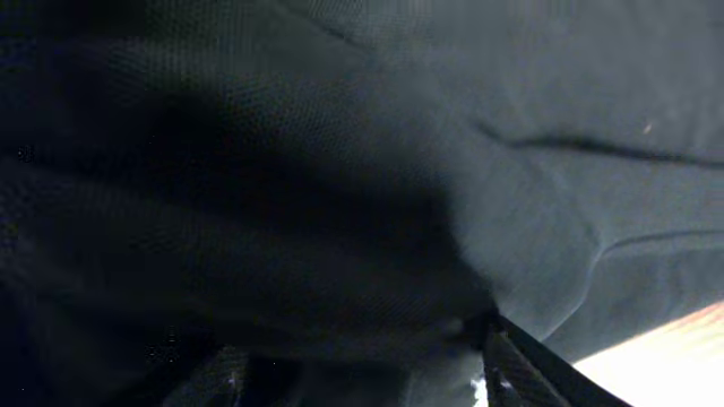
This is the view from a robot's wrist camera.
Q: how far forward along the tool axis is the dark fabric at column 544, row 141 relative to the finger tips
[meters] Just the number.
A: 0.082
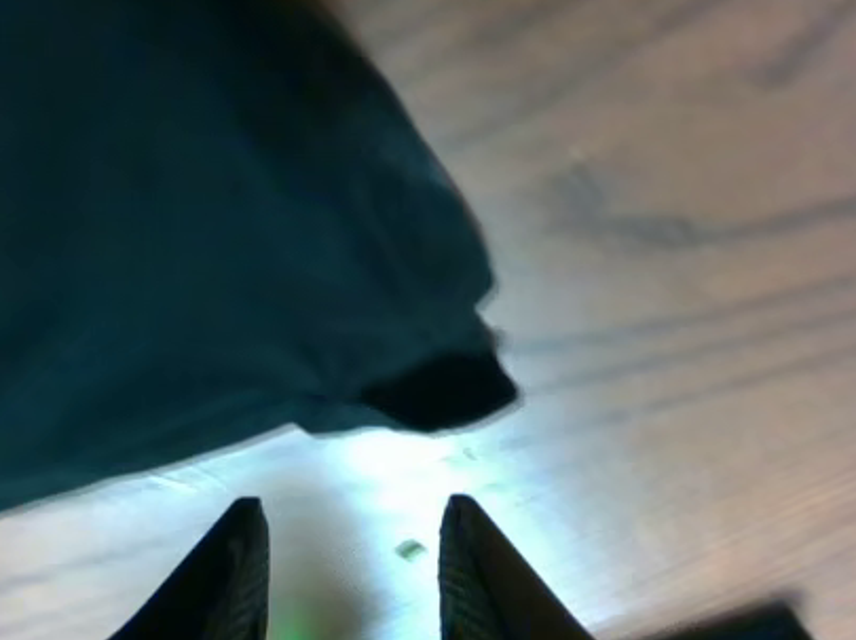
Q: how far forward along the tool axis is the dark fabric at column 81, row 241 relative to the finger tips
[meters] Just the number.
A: 0.072
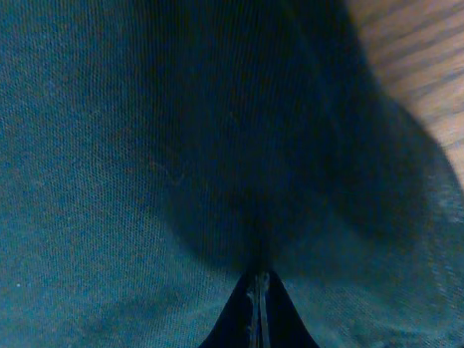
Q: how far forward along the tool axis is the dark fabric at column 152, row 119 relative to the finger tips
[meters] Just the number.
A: 0.012
